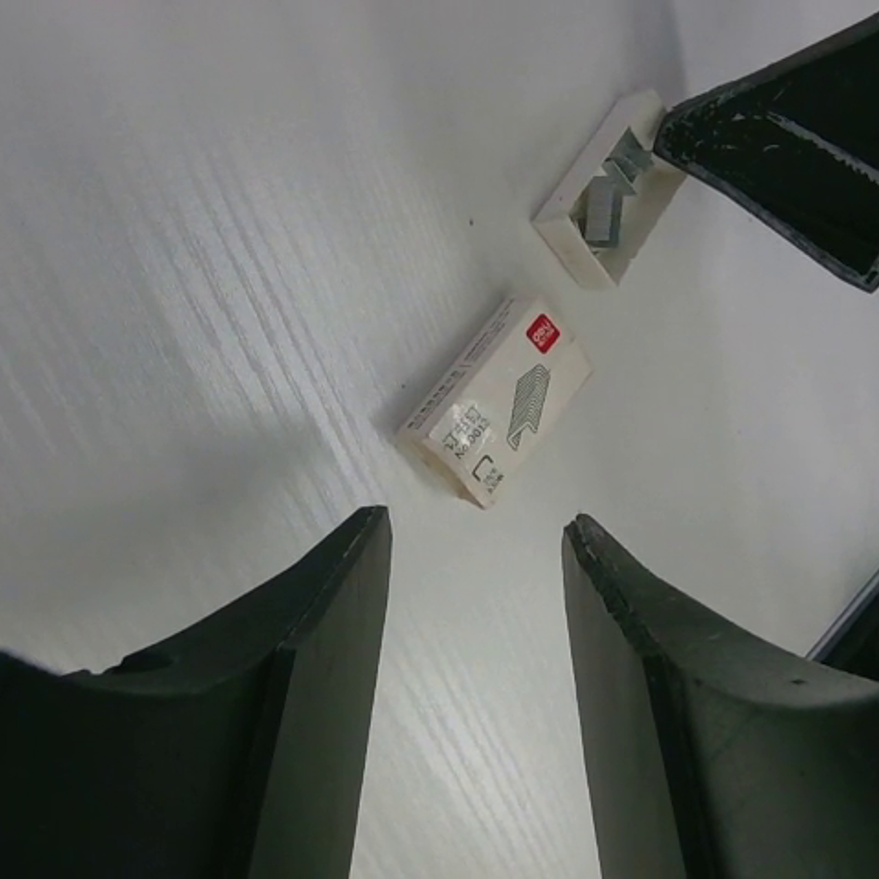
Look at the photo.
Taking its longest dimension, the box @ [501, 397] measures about 54 mm.
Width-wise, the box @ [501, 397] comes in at 32 mm.
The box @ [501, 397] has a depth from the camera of 191 mm.
